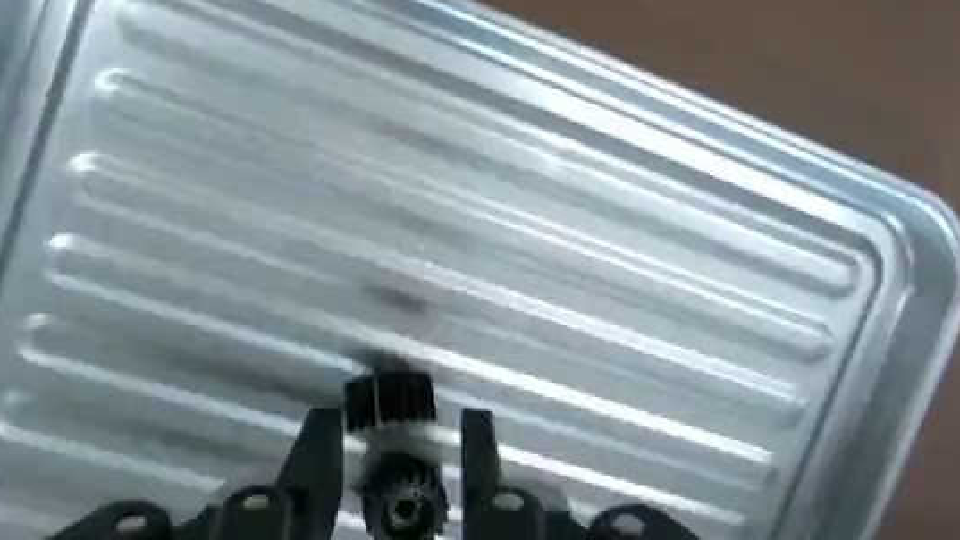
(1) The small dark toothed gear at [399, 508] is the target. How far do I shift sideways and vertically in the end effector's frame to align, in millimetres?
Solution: 2 millimetres to the left, 23 millimetres down
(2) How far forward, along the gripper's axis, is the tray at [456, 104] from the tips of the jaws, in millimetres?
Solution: about 24 millimetres
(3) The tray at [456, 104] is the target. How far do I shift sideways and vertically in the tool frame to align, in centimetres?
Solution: 1.2 centimetres to the right, 7.7 centimetres up
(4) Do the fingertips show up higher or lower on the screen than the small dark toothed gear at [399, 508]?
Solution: higher
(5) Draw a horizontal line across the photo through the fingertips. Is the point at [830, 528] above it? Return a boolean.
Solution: false
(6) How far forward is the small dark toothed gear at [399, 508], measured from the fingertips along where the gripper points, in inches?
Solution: about 0.5 inches
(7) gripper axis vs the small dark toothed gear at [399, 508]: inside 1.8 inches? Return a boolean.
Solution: true
